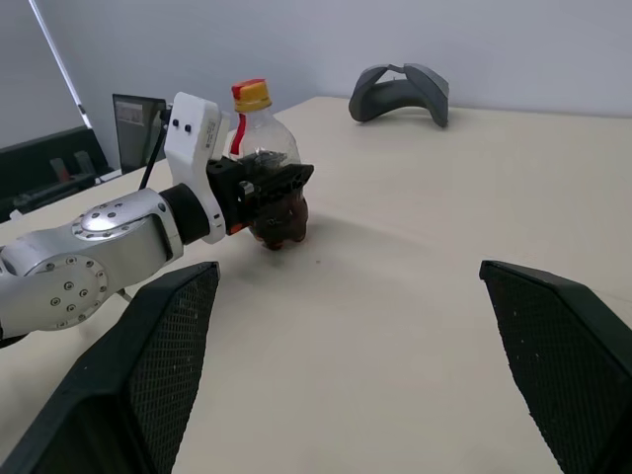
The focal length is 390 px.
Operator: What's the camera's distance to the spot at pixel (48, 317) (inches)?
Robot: 10.0in.
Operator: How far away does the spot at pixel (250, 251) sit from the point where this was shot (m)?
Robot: 0.404m.
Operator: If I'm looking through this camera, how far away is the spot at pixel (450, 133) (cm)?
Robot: 58.8cm.
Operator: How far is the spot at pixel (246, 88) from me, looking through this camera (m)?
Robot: 0.322m.
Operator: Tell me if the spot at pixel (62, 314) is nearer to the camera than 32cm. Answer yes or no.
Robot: Yes.
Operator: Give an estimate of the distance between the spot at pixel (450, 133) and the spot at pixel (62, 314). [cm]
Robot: 54.7cm.
